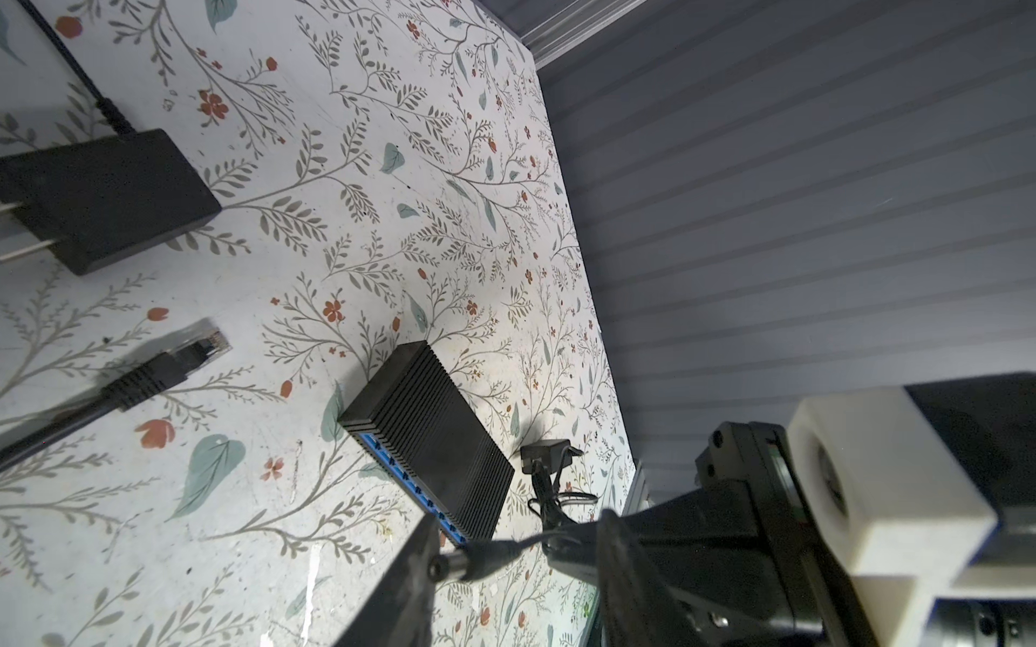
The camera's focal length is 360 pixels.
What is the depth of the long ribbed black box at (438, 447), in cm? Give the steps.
Actual span ≈ 6.8 cm
Opposite edges: (400, 484), (474, 413)
Span in the image = √((474 − 400)² + (484 − 413)²) = 103 px
Distance = focal length × actual span ÷ span in the image = 360 × 6.8 ÷ 103 = 23.8 cm
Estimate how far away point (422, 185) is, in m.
0.315
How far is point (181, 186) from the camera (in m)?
0.150
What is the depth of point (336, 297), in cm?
22.9
